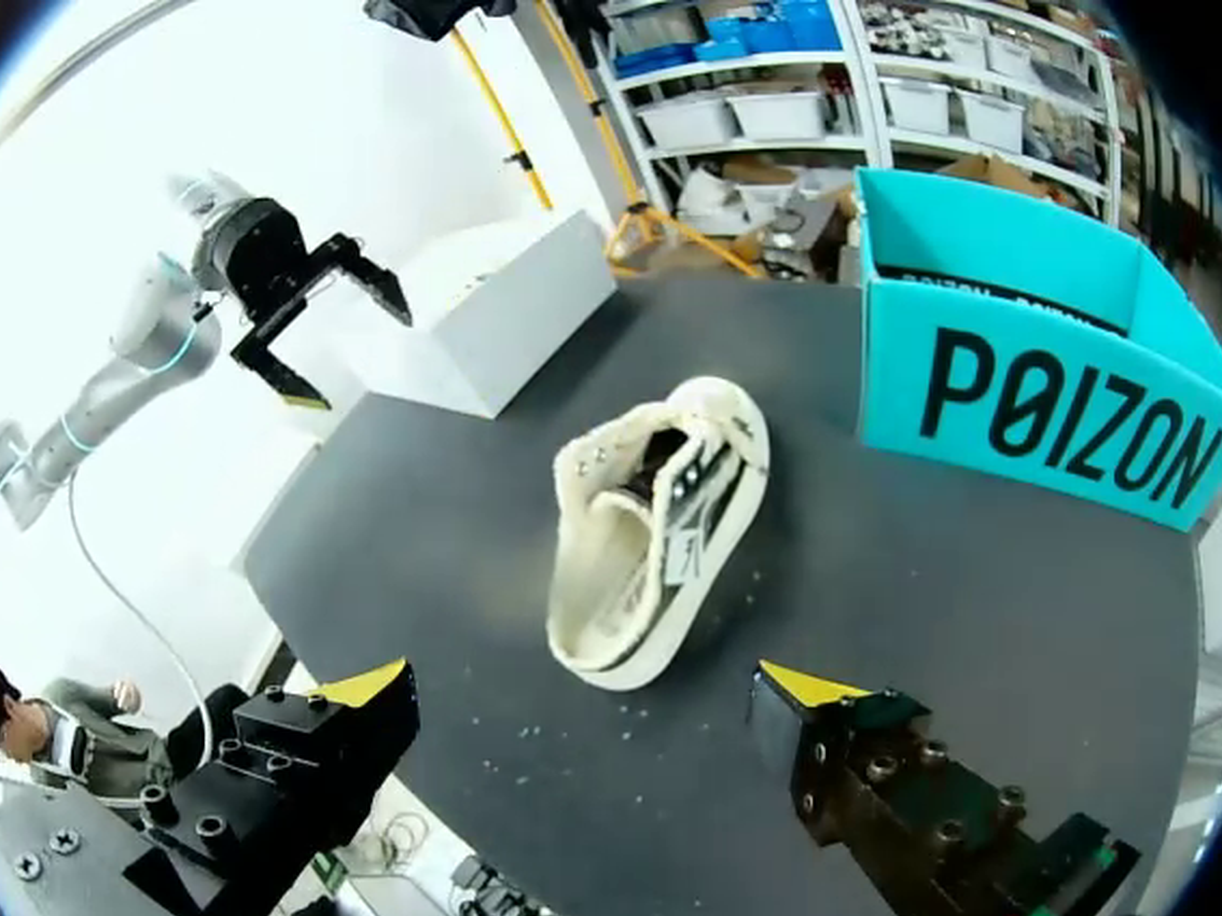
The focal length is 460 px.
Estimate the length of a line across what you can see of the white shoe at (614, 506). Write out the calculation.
True size ≈ 13.2 cm
Endpoints: (553, 471), (721, 568)
Apparent size = √((721 − 553)² + (568 − 471)²) = 194 px
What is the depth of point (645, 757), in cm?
25.9
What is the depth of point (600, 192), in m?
1.92
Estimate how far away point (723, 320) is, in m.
0.48
